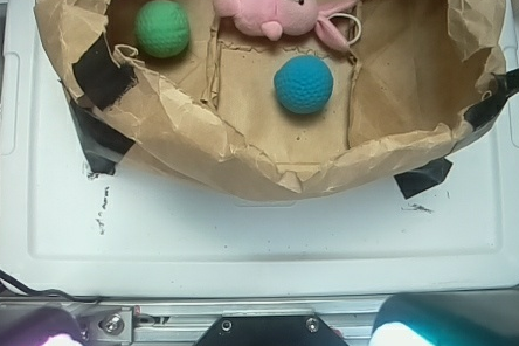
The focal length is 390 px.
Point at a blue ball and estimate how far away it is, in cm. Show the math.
Location: (303, 83)
Edges: (303, 55), (303, 115)
Apparent size = 115 - 55 = 60 px
True size: about 4.2 cm
Distance from the camera = focal length * true size / apparent size = 390 * 4.2 / 60 = 27.3 cm
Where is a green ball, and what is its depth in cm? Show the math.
Location: (164, 27)
Edges: (135, 29), (189, 29)
Apparent size = 189 - 135 = 54 px
True size: about 4.1 cm
Distance from the camera = focal length * true size / apparent size = 390 * 4.1 / 54 = 29.6 cm
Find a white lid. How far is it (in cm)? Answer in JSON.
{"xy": [271, 230], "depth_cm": 28.8}
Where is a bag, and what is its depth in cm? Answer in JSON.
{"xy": [247, 159], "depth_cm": 17.1}
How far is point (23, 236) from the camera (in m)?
0.29
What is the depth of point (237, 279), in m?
0.28
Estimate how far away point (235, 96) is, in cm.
29.6
